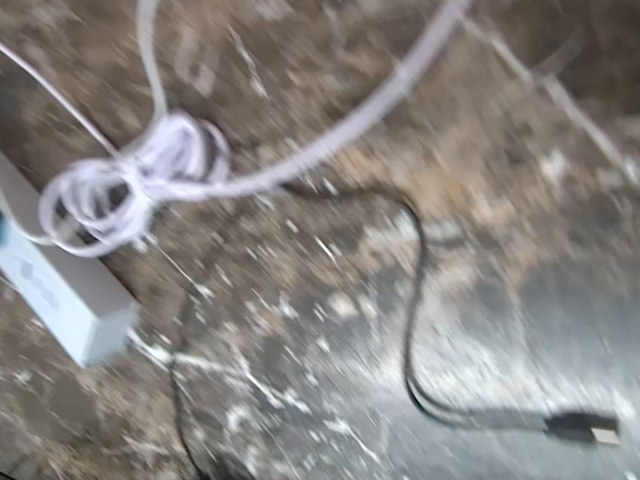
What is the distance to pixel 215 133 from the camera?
0.253m

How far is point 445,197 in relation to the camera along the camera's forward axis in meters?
0.198

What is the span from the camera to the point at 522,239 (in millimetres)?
185

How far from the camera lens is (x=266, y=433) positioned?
0.281m

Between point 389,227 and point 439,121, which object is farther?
point 389,227

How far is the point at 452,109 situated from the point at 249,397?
0.606 ft

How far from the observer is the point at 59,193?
29.7 centimetres

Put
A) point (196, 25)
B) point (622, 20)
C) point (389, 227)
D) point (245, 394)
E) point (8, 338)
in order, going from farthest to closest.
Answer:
1. point (8, 338)
2. point (245, 394)
3. point (196, 25)
4. point (389, 227)
5. point (622, 20)

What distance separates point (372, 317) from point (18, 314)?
13.22 inches

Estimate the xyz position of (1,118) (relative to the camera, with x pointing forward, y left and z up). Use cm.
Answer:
(36.9, 23.3, 8.2)

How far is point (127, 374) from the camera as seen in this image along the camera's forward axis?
345 mm

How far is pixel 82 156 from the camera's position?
324mm

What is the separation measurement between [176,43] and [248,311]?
0.449 feet

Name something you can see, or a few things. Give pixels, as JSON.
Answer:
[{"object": "thin black cable", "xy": [418, 274]}]

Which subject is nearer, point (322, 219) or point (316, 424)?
point (322, 219)

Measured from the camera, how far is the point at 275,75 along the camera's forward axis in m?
0.231

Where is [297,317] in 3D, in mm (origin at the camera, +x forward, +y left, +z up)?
(252, 11, -37)

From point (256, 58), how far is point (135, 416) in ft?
0.818
